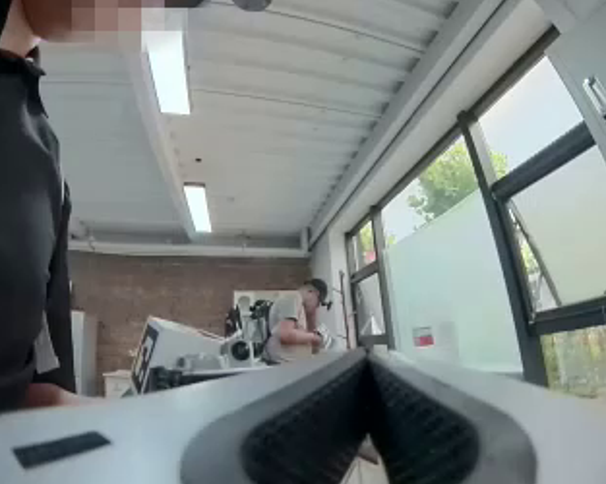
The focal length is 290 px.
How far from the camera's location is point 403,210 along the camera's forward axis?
288.1 cm

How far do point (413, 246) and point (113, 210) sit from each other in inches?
149.45

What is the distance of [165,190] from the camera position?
3.463 metres

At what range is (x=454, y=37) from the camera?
4.462 ft

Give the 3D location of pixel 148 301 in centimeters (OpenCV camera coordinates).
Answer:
(-233.6, 89.3, 439.0)

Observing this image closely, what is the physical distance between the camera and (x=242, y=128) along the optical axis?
2.517m

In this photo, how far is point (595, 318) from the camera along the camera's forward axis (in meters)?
0.947

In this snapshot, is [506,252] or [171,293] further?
[171,293]

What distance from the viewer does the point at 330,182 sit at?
3474mm

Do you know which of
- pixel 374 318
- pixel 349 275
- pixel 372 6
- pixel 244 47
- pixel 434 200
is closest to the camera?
pixel 372 6

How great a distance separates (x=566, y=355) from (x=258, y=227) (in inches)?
163.78

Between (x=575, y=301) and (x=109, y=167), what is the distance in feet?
13.446

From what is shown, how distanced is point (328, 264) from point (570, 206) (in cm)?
332.5

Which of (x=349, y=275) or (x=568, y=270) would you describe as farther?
(x=349, y=275)

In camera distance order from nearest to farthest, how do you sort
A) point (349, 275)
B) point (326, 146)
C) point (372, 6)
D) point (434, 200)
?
point (372, 6), point (434, 200), point (326, 146), point (349, 275)

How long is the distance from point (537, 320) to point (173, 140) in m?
3.128

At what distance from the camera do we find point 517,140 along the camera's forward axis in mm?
1455

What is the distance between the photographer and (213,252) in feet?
15.381

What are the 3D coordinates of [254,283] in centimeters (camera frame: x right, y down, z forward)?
(-77.3, 65.9, 479.0)

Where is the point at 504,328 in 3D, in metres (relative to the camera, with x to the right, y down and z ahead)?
(1.274, 0.603, 1.595)

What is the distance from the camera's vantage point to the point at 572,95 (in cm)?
50.2

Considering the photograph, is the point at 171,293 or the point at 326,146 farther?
the point at 171,293

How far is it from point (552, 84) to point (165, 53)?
2156 millimetres
